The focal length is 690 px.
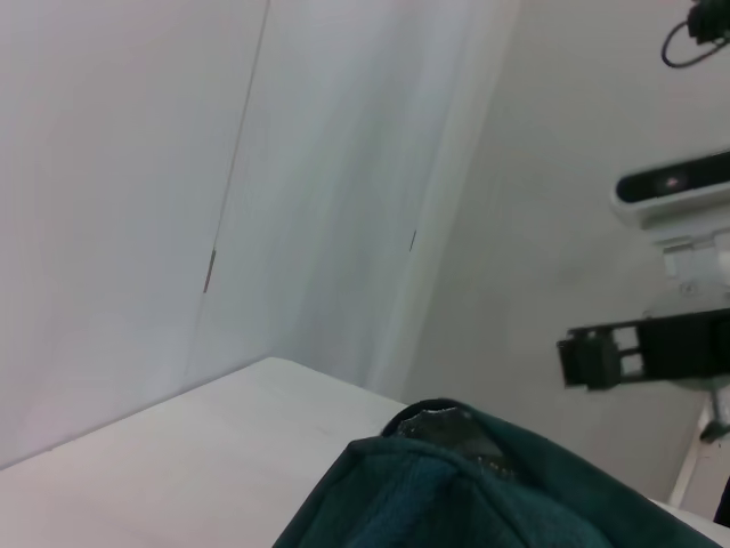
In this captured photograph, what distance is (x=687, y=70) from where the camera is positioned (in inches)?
58.59

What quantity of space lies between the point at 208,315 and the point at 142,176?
0.672 ft

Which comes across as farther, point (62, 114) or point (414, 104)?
point (414, 104)

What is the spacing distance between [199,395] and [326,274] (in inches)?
12.34

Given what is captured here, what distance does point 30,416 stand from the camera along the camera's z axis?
0.501 meters

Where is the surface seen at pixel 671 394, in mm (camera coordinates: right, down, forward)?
(695, 259, 1556)

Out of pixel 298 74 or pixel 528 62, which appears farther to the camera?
pixel 528 62

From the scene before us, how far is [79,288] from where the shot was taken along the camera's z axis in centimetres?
50.2

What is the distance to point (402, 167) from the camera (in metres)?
1.134

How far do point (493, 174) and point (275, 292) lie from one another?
957 millimetres

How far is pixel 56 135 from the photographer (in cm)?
43.5

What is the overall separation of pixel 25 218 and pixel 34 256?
0.028 metres

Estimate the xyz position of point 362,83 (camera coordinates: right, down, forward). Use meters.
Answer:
(0.006, -0.240, 0.864)

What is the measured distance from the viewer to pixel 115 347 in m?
0.569

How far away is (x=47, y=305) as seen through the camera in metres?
0.478

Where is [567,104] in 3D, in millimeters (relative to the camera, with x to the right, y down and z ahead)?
(472, -391, 1577)

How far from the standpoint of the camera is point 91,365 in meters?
0.547

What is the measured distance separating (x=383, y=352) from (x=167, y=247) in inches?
35.30

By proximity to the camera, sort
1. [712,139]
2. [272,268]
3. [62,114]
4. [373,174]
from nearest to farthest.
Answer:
1. [62,114]
2. [272,268]
3. [373,174]
4. [712,139]

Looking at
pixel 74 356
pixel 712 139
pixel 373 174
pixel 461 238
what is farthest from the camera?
pixel 461 238

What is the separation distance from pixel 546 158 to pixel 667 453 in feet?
2.357

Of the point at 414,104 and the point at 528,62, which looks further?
the point at 528,62

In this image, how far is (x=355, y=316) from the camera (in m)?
1.173
